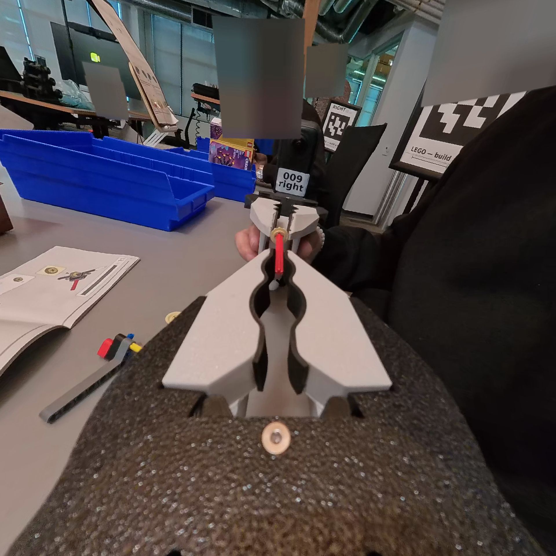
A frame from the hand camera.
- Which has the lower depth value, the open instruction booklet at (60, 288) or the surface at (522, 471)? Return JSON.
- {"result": "surface at (522, 471)"}
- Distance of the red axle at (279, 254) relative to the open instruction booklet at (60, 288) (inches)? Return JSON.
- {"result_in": 10.3}
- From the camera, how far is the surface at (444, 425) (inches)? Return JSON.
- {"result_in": 2.2}
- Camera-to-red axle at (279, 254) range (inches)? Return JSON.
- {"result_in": 5.3}
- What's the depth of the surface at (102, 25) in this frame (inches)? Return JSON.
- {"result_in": 163.1}
